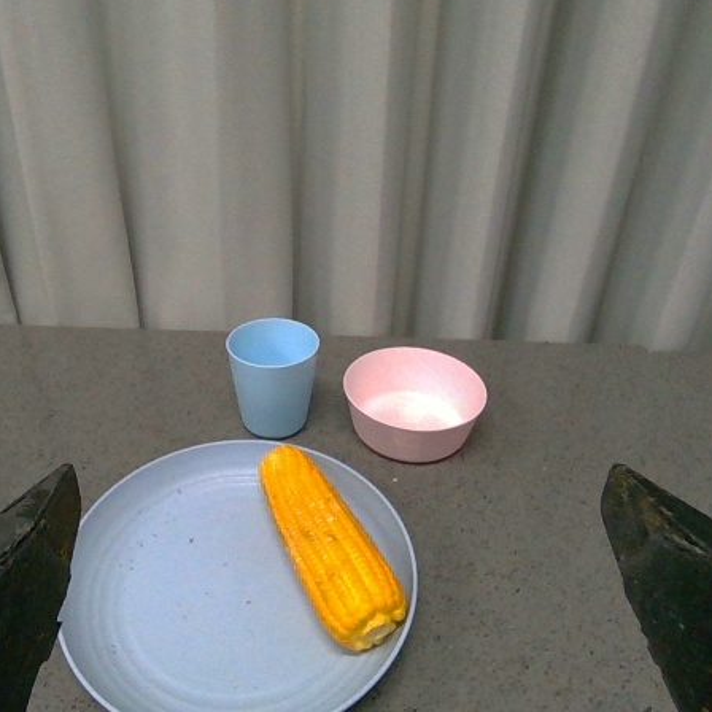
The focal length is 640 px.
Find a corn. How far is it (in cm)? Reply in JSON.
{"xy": [352, 585], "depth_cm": 36.1}
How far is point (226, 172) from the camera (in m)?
0.604
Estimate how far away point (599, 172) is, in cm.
59.9
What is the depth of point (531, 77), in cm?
57.0
